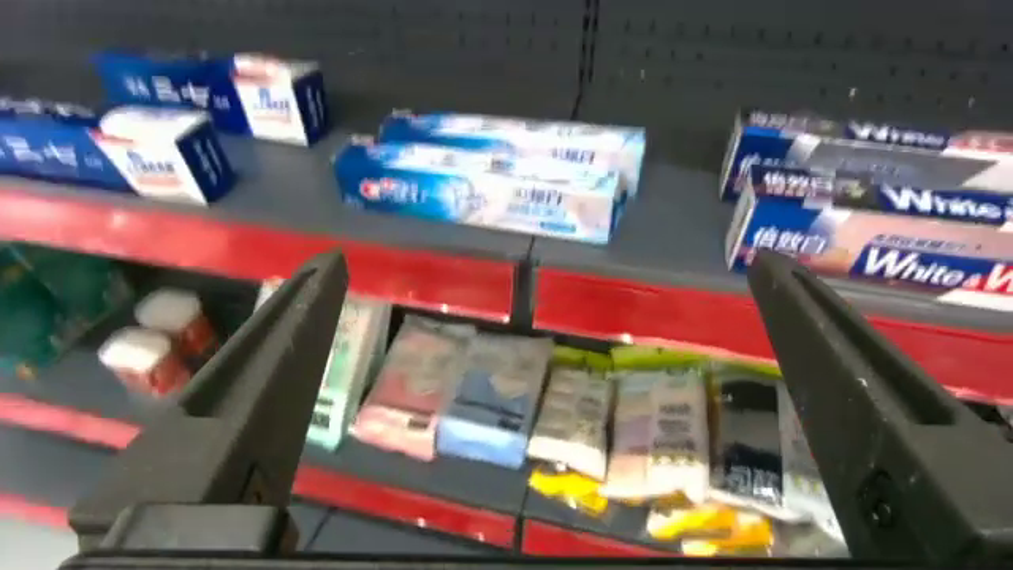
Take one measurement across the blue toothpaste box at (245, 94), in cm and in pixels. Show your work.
True size ~ 21.4 cm
Edge pixels: (100, 73), (327, 106)
Apparent size = sqrt((327 - 100)**2 + (106 - 73)**2) = 229 px
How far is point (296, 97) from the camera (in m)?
0.431
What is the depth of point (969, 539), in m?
0.065
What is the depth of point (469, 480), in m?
0.659
